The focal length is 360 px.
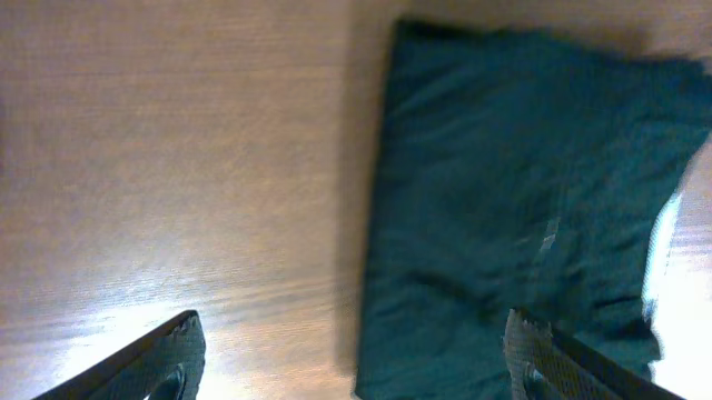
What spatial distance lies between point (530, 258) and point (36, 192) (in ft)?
1.26

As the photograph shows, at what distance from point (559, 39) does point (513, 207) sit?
0.428 ft

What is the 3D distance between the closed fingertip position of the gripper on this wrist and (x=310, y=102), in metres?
0.19

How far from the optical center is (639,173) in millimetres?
301

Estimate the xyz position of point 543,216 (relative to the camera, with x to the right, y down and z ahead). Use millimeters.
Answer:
(157, 12, 303)

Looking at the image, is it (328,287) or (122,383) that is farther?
(328,287)

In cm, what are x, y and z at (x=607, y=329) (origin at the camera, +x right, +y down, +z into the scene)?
(23.8, 12.2, 33.9)

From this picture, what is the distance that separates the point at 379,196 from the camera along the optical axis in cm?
28.1

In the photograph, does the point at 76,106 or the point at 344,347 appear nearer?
the point at 76,106

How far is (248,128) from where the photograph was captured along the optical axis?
25.5 cm

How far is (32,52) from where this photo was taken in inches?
8.86

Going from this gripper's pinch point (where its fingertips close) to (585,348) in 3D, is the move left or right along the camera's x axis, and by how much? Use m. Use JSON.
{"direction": "right", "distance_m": 0.046}

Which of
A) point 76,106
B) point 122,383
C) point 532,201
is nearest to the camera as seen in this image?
point 122,383

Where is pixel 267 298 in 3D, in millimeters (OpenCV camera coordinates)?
(-73, 79, 294)

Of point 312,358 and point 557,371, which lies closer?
point 557,371

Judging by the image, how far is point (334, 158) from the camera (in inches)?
10.56

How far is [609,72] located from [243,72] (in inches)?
10.74

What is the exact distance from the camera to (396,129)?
0.27m

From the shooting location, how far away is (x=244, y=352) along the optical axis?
0.31m

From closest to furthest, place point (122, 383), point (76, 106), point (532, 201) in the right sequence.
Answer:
point (122, 383)
point (76, 106)
point (532, 201)

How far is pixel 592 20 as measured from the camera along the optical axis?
0.863 feet

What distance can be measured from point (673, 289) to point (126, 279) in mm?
488

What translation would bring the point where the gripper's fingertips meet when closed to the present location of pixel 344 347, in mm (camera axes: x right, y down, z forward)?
(-10, 95, 222)

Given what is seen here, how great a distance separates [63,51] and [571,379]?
12.05 inches

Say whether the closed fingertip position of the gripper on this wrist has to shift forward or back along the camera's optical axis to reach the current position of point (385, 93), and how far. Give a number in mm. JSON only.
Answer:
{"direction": "forward", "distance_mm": 164}

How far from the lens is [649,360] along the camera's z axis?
35.0cm

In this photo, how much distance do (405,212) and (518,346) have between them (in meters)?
0.20
